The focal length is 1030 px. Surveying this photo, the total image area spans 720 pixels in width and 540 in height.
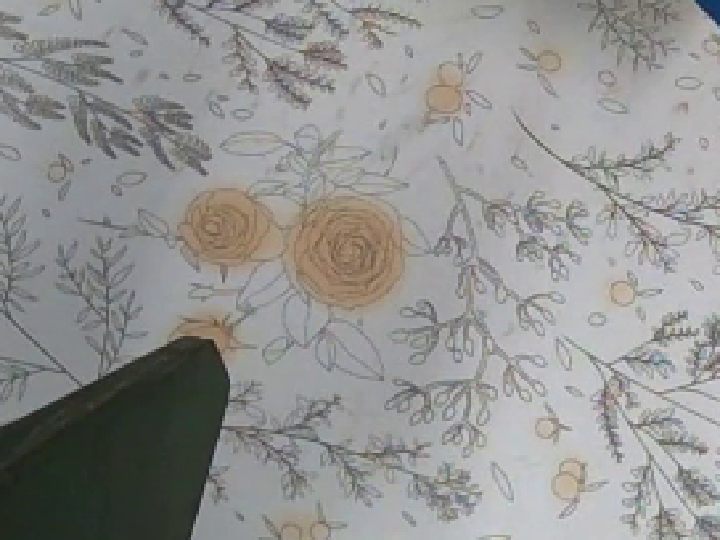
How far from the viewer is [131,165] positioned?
360mm

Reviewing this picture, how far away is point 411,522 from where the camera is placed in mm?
336

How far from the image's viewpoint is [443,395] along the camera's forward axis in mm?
345

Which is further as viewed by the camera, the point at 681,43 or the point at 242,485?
the point at 681,43

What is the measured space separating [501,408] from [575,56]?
0.436 feet

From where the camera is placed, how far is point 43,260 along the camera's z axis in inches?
13.88

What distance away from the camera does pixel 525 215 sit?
359 millimetres

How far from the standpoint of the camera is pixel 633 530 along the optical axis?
0.336m

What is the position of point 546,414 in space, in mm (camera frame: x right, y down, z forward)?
(63, 49, 344)

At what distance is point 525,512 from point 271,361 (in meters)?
0.097

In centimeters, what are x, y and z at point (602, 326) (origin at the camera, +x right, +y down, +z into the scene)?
(8.4, 2.0, 35.1)

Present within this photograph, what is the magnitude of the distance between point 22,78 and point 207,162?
0.067 meters

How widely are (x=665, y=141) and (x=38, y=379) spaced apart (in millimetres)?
226

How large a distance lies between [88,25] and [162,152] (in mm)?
52

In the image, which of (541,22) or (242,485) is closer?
(242,485)

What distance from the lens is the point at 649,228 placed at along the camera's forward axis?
1.178 ft

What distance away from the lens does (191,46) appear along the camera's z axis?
37.0 cm

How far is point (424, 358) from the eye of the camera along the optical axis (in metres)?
0.348

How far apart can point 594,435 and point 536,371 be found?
2.9 centimetres

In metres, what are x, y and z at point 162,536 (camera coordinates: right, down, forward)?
(-0.024, 0.033, 0.135)
